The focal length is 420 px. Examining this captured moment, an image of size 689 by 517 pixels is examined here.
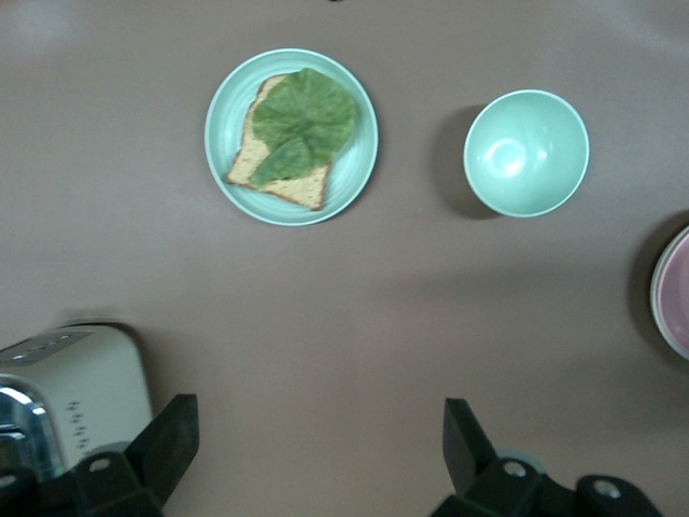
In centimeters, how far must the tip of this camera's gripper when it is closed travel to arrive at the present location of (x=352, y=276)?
36.3

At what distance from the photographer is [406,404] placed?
54.5 cm

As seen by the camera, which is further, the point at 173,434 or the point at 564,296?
the point at 564,296

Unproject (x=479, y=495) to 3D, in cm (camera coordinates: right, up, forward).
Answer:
(3.1, -5.4, 9.6)

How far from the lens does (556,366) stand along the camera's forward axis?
1.758 ft

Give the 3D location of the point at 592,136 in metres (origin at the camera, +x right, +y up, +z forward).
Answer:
(0.293, 0.152, 0.495)

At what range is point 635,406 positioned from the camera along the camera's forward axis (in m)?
0.541

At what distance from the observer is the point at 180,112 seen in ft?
1.637

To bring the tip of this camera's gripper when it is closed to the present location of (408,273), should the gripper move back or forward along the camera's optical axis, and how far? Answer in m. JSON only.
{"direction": "forward", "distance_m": 0.357}

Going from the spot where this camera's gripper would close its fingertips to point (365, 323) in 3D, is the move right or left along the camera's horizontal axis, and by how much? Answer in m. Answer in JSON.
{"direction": "right", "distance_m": 0.033}

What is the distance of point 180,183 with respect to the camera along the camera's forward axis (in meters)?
0.511

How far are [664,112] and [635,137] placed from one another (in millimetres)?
42

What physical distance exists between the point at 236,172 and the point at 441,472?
469 millimetres

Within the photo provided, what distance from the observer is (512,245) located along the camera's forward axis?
20.27 inches

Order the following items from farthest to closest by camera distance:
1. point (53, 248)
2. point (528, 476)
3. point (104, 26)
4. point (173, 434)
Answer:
point (53, 248)
point (104, 26)
point (173, 434)
point (528, 476)

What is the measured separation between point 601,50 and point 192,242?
53.9 centimetres

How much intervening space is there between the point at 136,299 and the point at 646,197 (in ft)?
2.129

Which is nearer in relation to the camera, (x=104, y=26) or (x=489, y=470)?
(x=489, y=470)

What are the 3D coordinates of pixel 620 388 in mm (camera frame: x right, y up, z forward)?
(355, -163, 538)

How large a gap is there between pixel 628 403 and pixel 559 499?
1.820 ft

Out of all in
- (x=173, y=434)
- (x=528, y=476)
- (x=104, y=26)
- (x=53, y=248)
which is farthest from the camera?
(x=53, y=248)

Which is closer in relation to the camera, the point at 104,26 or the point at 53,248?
the point at 104,26

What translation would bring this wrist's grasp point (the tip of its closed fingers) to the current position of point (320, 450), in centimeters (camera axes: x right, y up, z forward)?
(-2.7, -18.9, 39.3)

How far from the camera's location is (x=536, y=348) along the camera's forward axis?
0.533m

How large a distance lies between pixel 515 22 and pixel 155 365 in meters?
0.612

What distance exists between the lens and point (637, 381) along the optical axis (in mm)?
537

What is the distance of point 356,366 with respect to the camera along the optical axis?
53.9 centimetres
